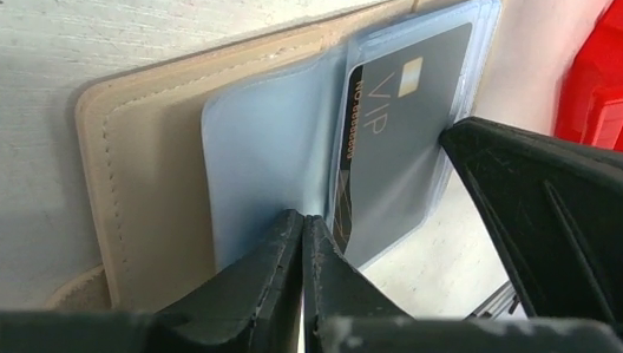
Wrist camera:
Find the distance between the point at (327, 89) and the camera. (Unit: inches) roughly 5.1 in
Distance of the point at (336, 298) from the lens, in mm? roughly 84 mm
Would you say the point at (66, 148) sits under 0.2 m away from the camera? yes
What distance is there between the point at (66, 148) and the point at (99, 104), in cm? roughly 1.0 cm
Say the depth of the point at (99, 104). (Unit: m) roughly 0.087 m
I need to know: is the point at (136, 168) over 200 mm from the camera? no
